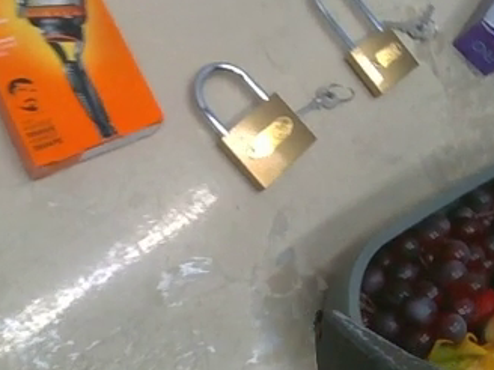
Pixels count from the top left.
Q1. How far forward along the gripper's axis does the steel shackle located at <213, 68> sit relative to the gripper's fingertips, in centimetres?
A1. around 31.9 centimetres

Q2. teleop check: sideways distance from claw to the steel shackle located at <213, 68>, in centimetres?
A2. right 4.1 centimetres

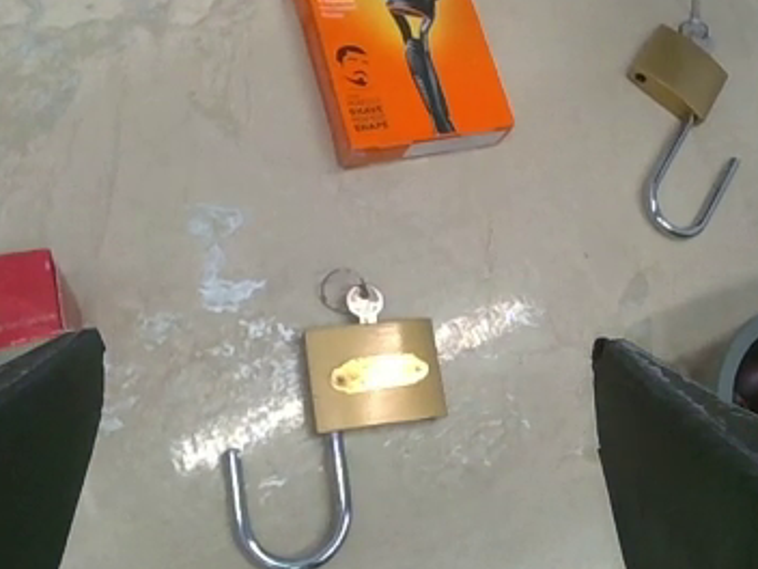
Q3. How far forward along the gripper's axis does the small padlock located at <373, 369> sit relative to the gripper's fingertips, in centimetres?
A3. around 13.7 centimetres

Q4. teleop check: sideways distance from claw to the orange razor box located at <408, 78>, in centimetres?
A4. right 2.0 centimetres

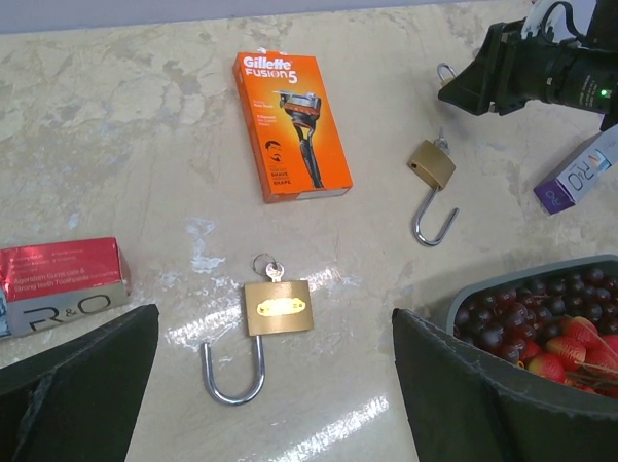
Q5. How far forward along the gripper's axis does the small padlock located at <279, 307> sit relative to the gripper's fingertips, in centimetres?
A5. around 13.7 centimetres

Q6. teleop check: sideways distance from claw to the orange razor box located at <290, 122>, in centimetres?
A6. right 0.5 centimetres

